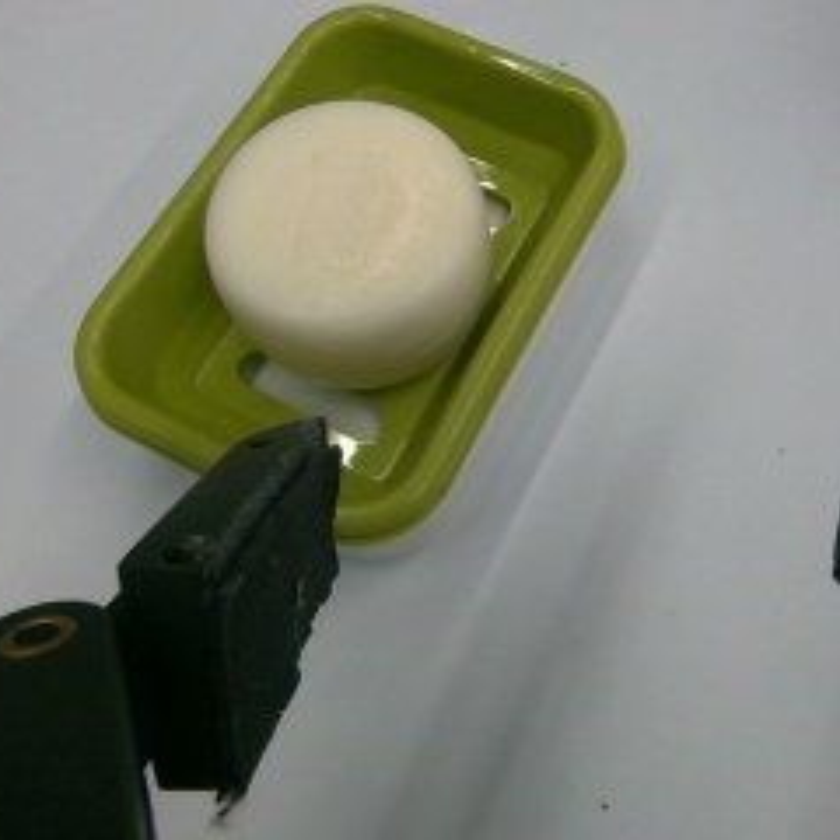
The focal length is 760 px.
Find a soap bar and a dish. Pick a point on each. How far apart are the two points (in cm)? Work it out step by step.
Soap bar: at (348, 236), depth ≈ 16.4 cm
Dish: at (138, 341), depth ≈ 17.8 cm
Offset in the image plane ≈ 5.7 cm
Depth offset = 17.8 − 16.4 = 1.4 cm
Straight-line distance = √(offset in the image plane² + depth offset²) = √(5.7² + 1.4²) = 5.9 cm
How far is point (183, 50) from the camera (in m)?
0.245
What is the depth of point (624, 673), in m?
0.180
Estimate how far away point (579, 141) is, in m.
0.200
